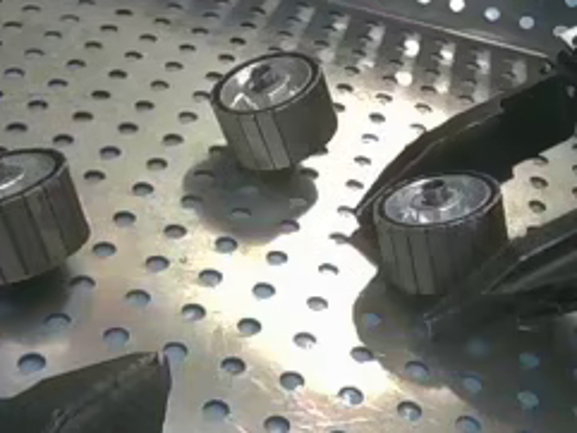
Along the viewing direction, how far away is the ribbed silver metal roller at <5, 216>? Answer in a sentence.
=> I'd estimate 226 mm.
More than 20 mm wide: is that true of the small silver-grey metal roller at <441, 223>? Return a boolean.
=> true
In this picture, how far from the camera is the small silver-grey metal roller at <441, 223>? Tell me briefly.
=> Estimated at 255 mm.
